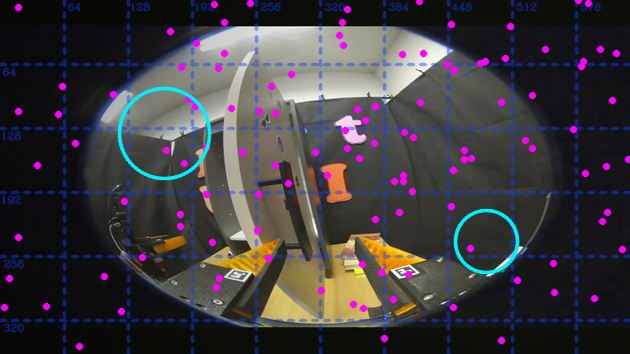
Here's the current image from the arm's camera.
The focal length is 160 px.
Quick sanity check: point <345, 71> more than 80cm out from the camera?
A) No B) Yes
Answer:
B
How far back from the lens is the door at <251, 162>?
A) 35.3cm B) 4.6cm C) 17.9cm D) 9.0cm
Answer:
C
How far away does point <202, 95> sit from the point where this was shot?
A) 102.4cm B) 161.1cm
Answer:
B
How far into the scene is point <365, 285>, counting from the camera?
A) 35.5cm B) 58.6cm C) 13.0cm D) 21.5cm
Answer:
B
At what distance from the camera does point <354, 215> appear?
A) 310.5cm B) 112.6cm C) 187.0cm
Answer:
B
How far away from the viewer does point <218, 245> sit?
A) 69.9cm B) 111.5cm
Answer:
B
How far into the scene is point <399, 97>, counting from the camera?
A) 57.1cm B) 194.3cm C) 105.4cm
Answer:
C
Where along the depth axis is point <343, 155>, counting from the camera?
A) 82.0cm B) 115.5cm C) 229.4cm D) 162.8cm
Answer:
B
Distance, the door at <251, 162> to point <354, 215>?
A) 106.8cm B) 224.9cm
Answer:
A
